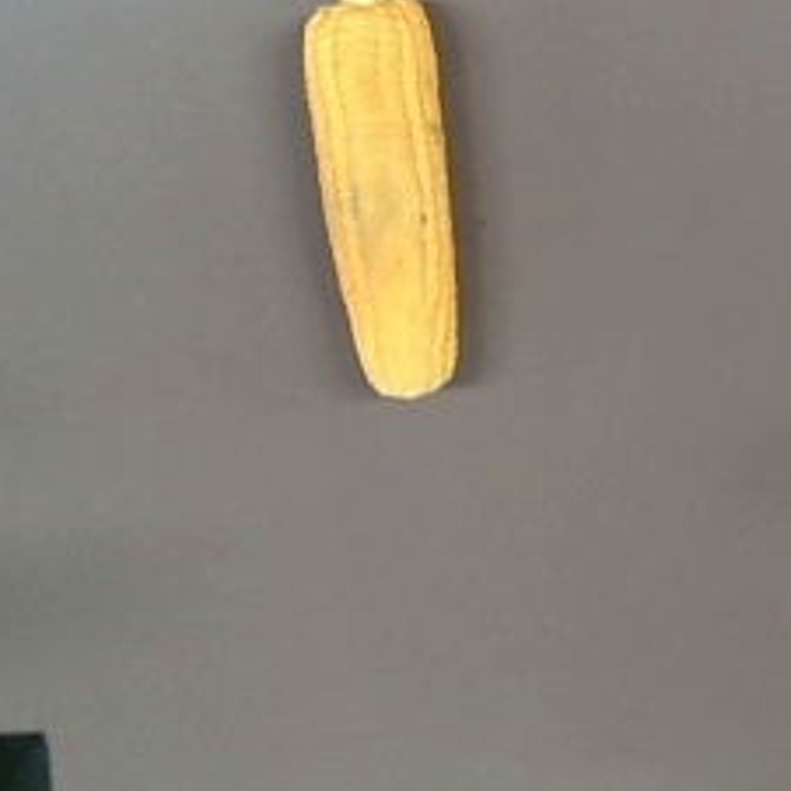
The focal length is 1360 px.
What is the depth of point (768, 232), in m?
0.557
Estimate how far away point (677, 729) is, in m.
0.603
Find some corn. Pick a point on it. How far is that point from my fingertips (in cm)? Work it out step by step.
Where the fingertips would meet: pixel (462, 775), depth ~ 16.4 cm
Corn: pixel (369, 47), depth ~ 49.9 cm
Ahead = object depth - fingertip depth = 49.9 - 16.4 = 33.5 cm
Right of the fingertips ~ -5.6 cm
Down from the fingertips ~ -14.6 cm
Straight-line distance = sqrt(ahead**2 + right**2 + down**2) = sqrt(33.5**2 + (-5.6)**2 + (-14.6)**2) = 37.0 cm
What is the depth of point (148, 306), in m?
0.565
